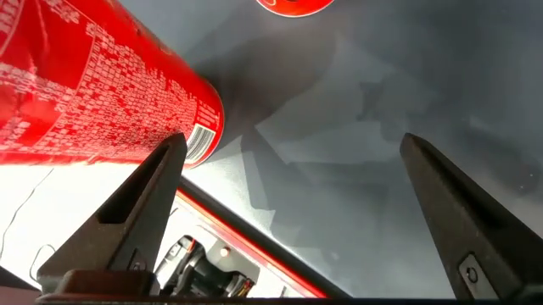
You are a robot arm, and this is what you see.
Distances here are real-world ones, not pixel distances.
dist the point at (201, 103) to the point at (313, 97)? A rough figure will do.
7 centimetres
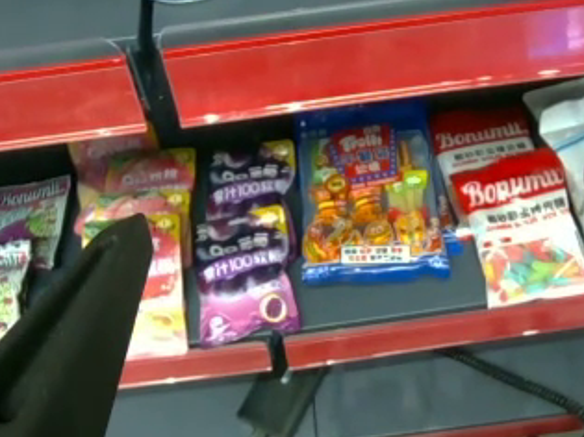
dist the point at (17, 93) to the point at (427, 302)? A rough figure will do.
47 centimetres
